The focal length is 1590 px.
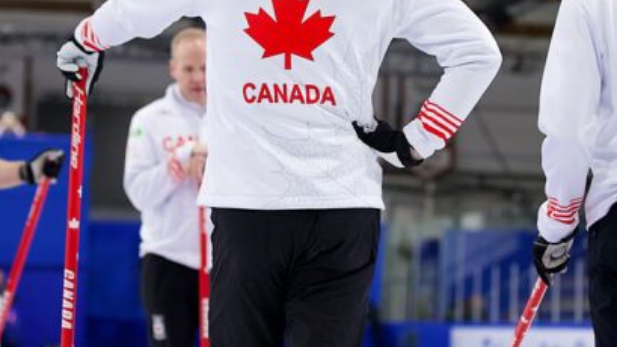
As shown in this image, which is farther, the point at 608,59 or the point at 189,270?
the point at 189,270

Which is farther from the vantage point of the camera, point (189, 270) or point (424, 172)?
point (424, 172)

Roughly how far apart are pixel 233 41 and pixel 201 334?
9.07ft

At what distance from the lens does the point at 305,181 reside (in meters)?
3.55

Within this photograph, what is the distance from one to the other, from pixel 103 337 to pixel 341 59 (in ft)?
77.7

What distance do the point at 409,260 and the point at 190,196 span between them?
18.1 m

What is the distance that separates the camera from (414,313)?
24.5 m

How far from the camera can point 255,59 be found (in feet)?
11.8

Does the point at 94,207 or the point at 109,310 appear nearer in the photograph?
the point at 109,310

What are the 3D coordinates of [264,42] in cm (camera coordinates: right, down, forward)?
(-10, -30, 360)

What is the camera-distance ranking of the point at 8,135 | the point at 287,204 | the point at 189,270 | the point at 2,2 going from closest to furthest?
the point at 287,204 → the point at 189,270 → the point at 8,135 → the point at 2,2

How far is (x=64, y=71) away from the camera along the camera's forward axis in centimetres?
417

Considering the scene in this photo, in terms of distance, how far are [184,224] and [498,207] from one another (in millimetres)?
26071

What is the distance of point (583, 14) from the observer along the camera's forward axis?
13.5ft

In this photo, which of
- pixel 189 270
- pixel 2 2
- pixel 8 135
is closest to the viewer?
pixel 189 270

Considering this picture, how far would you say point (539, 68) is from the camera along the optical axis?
33202 mm

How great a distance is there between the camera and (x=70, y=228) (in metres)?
4.40

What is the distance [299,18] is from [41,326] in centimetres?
1957

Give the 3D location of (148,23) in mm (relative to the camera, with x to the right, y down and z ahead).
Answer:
(-380, -357, 3794)

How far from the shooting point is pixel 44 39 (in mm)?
31140

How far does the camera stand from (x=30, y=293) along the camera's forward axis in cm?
2270

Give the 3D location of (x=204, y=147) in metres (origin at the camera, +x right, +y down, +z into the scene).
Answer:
(-0.40, -0.10, 6.13)

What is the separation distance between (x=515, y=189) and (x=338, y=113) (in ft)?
98.4
